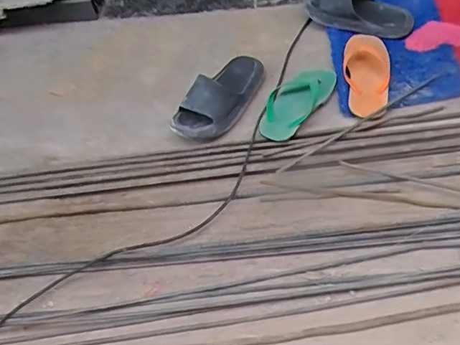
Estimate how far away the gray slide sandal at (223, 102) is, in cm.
93.8
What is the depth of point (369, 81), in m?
0.940
